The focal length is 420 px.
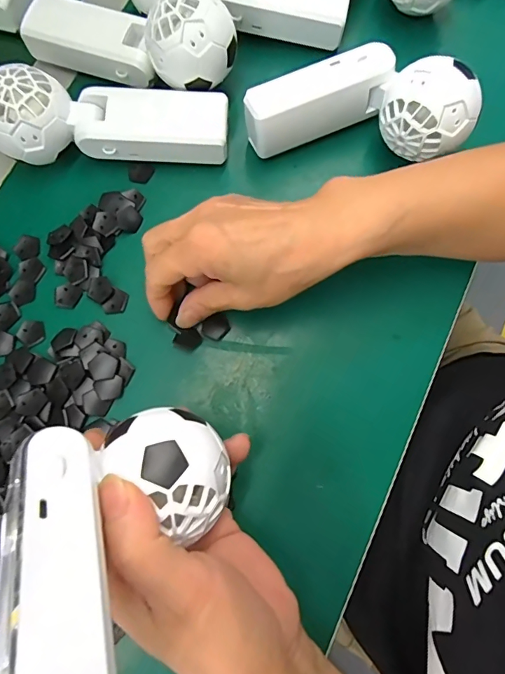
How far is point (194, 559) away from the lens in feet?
0.57

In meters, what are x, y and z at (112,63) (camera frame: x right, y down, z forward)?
(-0.106, -0.208, 0.313)

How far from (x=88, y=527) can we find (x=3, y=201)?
27.2 cm

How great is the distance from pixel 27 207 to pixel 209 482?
0.26 metres

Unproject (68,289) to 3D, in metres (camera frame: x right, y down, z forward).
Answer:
(-0.131, -0.034, 0.300)

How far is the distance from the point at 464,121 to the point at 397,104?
0.145 feet

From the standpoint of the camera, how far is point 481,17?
357mm

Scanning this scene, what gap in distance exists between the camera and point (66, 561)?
5.55 inches

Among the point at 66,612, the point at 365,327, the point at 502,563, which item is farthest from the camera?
the point at 365,327

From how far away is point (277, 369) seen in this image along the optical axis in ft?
0.95

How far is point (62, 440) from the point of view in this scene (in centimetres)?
17.5

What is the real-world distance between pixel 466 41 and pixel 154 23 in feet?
0.90

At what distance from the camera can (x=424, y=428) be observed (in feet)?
1.08

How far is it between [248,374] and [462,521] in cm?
14.6

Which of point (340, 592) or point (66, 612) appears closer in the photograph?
point (66, 612)

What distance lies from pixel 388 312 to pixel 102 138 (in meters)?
0.23

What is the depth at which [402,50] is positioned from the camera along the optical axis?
0.37 metres

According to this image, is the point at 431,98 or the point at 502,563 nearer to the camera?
the point at 502,563

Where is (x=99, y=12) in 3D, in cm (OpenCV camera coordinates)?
(-11.7, -24.9, 31.5)

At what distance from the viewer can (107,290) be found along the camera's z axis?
0.974 feet

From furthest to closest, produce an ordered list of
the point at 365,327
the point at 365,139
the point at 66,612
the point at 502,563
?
the point at 365,139, the point at 365,327, the point at 502,563, the point at 66,612

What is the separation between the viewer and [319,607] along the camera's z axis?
0.24 meters

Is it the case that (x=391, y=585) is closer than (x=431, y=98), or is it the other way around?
(x=431, y=98)
